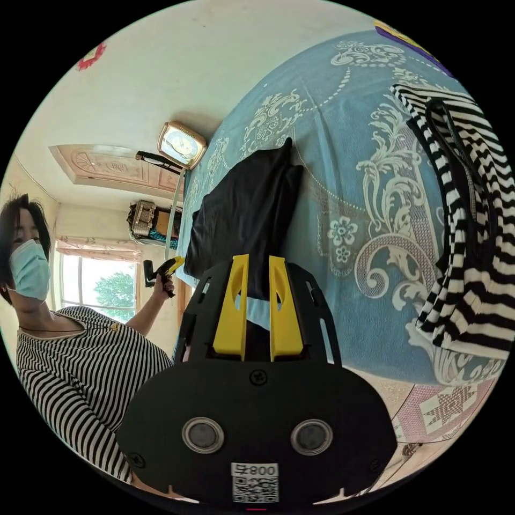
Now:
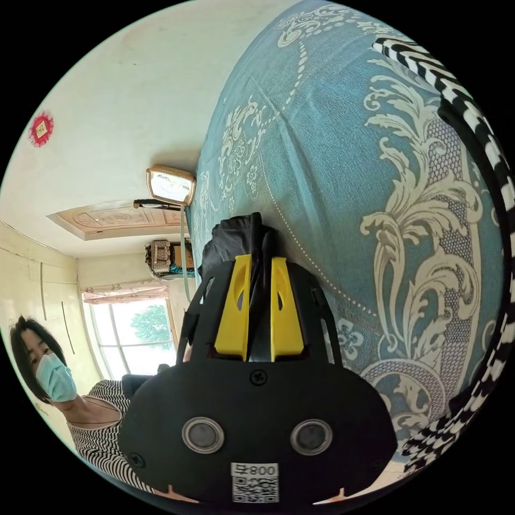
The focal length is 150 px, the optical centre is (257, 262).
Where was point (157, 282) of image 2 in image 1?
[133, 244]
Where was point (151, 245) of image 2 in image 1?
[137, 204]
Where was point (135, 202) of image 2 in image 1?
[138, 153]
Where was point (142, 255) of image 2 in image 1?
[124, 214]
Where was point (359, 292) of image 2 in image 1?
[354, 199]
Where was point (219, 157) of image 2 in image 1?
[247, 127]
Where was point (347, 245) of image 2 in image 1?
[348, 176]
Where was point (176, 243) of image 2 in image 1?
[162, 208]
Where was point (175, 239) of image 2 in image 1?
[162, 204]
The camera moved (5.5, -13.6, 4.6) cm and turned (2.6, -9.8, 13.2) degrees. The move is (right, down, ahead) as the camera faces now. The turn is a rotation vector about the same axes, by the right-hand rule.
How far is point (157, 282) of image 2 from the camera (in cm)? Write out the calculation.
Match in image 1: (133, 244)
Lens distortion: too large to triangulate
Depth by eye: about 297.3 cm
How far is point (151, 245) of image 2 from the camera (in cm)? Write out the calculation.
Match in image 1: (137, 204)
Lens distortion: too large to triangulate
Depth by eye: about 237.2 cm
